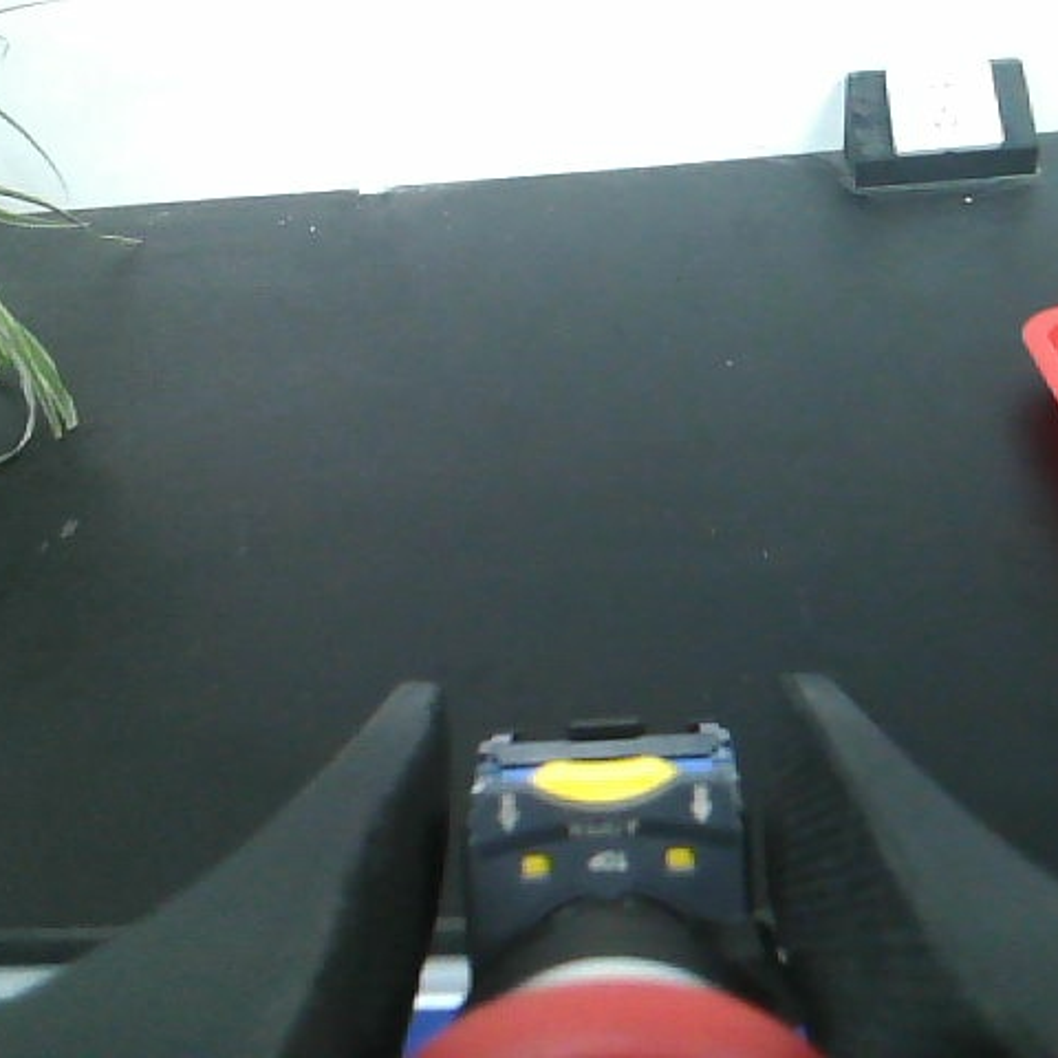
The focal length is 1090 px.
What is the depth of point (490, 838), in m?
0.105
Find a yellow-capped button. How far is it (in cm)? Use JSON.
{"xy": [629, 776], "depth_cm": 11.4}
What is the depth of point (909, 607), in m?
0.521
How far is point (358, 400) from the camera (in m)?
0.723
